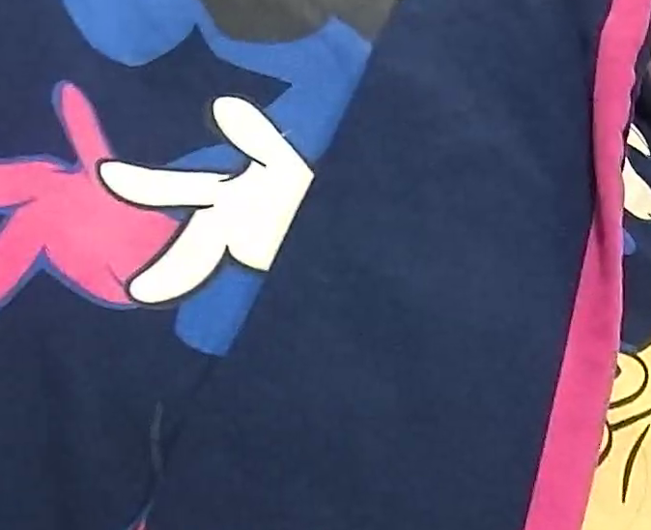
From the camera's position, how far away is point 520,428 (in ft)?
0.631

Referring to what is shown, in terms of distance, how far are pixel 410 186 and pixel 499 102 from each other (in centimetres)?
7.3

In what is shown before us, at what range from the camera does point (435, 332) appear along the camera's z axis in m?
0.206

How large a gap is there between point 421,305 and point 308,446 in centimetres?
5.9

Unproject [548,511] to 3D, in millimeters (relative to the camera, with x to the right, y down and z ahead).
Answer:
(61, 64, 178)

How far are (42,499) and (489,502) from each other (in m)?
0.111

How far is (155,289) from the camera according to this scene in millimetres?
191

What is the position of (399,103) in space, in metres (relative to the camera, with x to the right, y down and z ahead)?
(0.028, -0.061, 0.265)

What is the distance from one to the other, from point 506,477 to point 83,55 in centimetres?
19.2

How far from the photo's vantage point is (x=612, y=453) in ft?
0.645

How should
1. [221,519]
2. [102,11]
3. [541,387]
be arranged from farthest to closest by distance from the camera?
[102,11], [541,387], [221,519]

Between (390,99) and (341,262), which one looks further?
(390,99)

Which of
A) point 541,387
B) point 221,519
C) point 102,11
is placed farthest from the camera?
point 102,11

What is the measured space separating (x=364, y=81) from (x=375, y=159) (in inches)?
1.63

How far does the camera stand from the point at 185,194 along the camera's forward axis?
216 mm

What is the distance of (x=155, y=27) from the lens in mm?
257

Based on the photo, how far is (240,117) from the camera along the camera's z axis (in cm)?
24.4

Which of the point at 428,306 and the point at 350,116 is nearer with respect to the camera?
the point at 428,306

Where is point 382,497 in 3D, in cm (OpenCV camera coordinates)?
(1.4, 5.7, 17.0)

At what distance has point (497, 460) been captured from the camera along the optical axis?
7.26 inches

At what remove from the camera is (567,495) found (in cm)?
18.3

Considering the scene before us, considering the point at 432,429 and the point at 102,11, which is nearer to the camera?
the point at 432,429

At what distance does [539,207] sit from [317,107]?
0.087 meters
